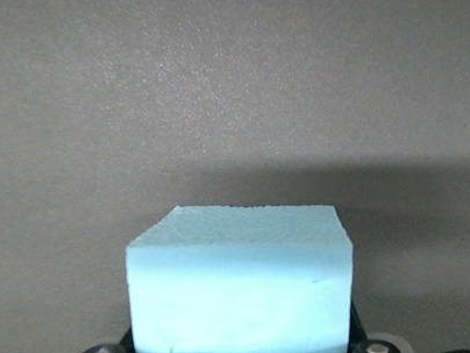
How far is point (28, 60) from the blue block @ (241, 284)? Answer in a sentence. Measured in 3D, the distance from point (28, 60) to the blue block @ (241, 284) is 12 cm.
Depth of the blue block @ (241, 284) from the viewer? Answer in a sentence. From the lens, the blue block @ (241, 284) is about 11 cm away.
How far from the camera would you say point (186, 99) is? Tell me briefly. Point (186, 99) has a depth from the camera of 17 cm.
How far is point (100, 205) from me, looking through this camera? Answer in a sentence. The distance between the camera and point (100, 205) comes out to 17 cm.
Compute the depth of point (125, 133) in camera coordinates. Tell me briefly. From the lens, point (125, 133) is about 17 cm away.
